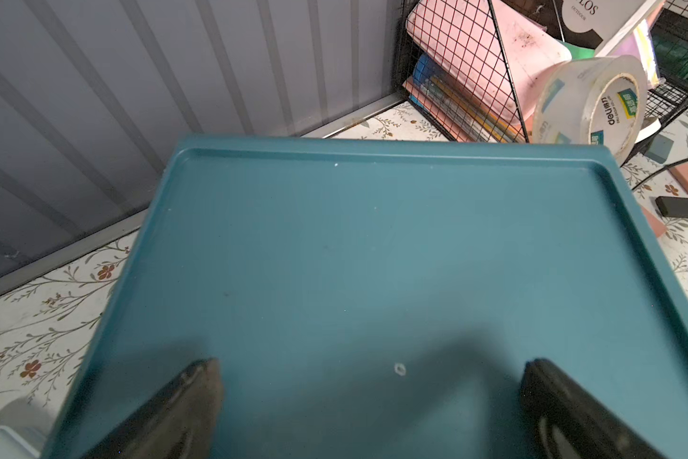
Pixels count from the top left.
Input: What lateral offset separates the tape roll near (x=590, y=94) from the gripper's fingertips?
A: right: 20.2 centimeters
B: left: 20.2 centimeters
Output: A
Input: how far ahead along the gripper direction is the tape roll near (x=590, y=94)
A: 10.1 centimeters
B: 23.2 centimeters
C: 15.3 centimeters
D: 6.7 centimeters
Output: B
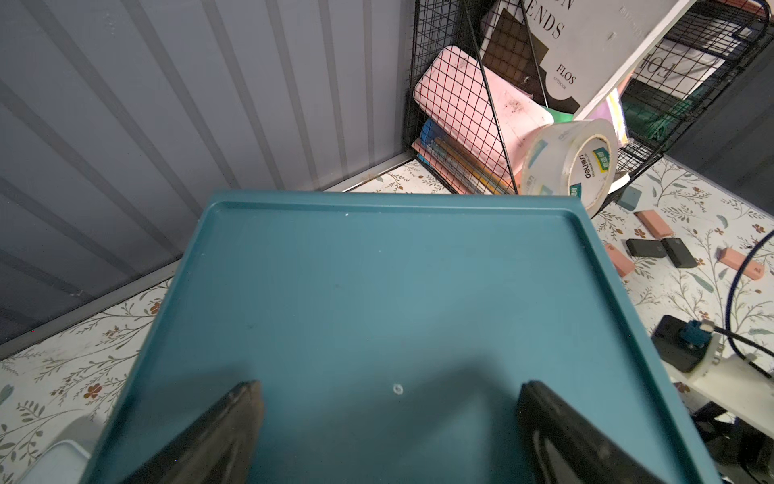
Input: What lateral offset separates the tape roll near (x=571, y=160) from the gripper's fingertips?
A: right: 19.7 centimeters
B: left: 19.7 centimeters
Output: A
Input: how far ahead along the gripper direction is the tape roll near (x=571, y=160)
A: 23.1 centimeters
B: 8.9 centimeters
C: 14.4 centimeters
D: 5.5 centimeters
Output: A
